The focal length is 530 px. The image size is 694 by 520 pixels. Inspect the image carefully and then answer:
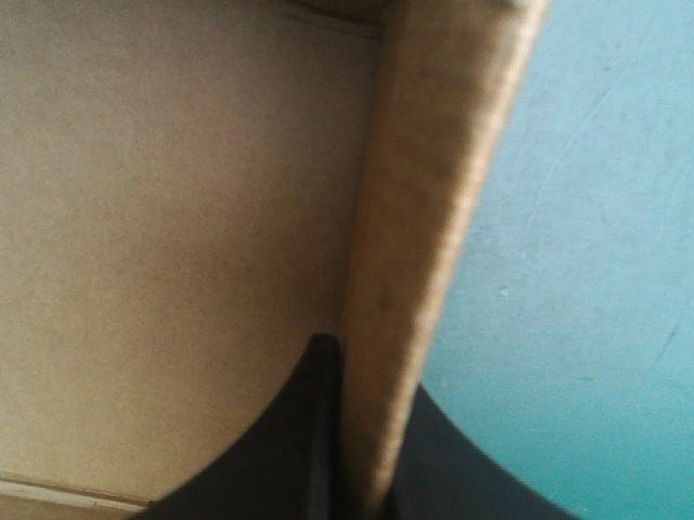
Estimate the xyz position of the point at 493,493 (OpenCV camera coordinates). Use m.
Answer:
(0.018, 0.031, 0.065)

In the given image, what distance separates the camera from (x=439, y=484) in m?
0.067

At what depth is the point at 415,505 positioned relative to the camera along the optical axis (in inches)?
2.42

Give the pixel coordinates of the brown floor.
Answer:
(163, 217)

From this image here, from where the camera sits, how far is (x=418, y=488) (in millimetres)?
66

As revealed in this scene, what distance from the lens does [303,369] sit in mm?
100

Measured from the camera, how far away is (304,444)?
0.076 meters

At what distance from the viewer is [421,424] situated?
0.273ft

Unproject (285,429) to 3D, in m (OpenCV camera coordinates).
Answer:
(-0.009, 0.029, 0.081)

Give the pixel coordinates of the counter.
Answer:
(586, 217)

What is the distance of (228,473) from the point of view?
0.068 meters

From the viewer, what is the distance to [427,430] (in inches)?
3.21
